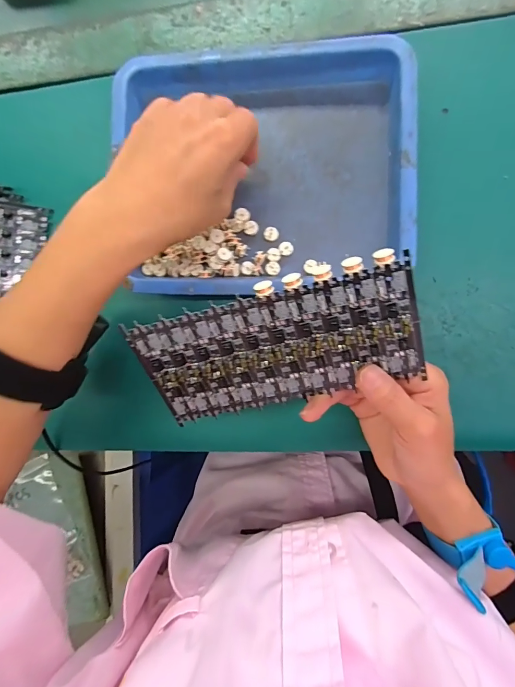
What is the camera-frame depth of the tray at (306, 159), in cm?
27.4
